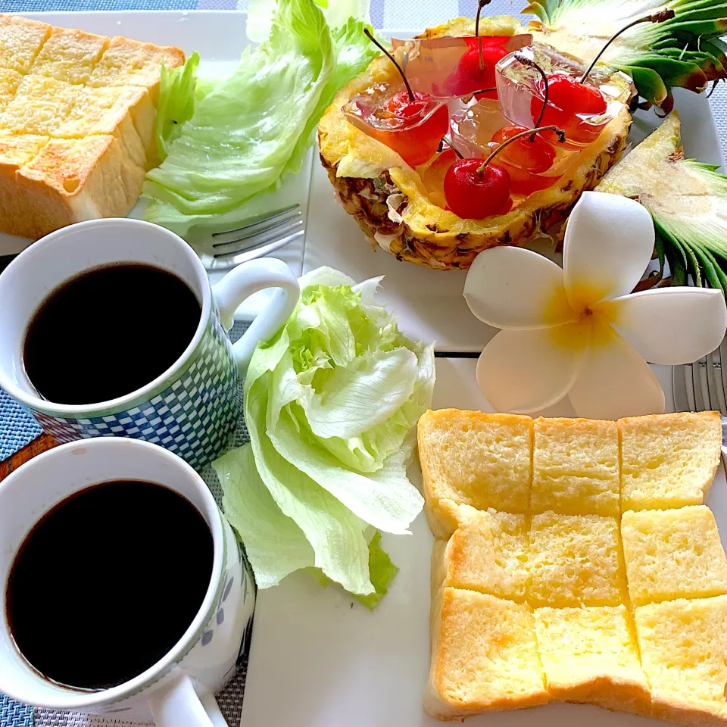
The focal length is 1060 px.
[request] What's the depth of the pineapple shell @ (407, 196) in this frame? Reply in plain English.
[reply] Close to 18.6 inches.
[request] what depth is the clear jelly cube @ (447, 57) at
Reply in plain English.
[reply] Around 19.3 inches.
[request] what's the real distance the pineapple shell @ (407, 196) to the point at (535, 326)
Reply in plain English.
[reply] Roughly 3.2 inches.
